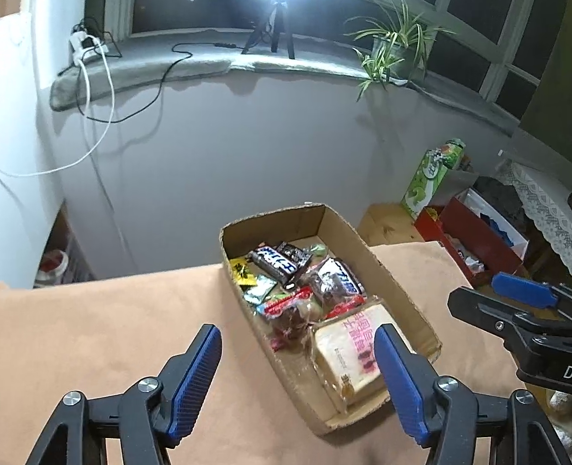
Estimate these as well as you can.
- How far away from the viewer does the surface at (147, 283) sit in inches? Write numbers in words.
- Thirteen inches
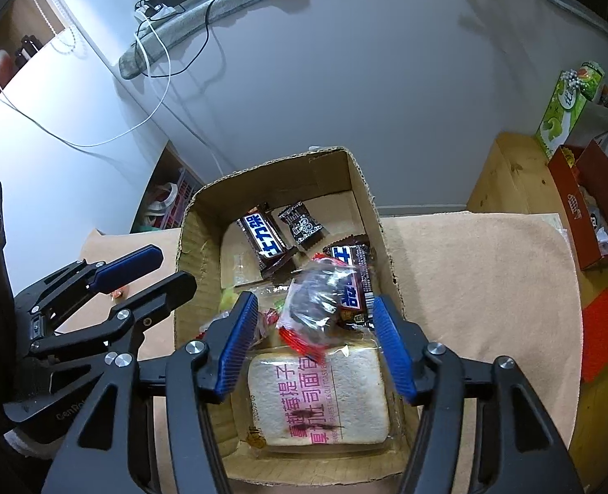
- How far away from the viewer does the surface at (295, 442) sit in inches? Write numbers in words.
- Six inches
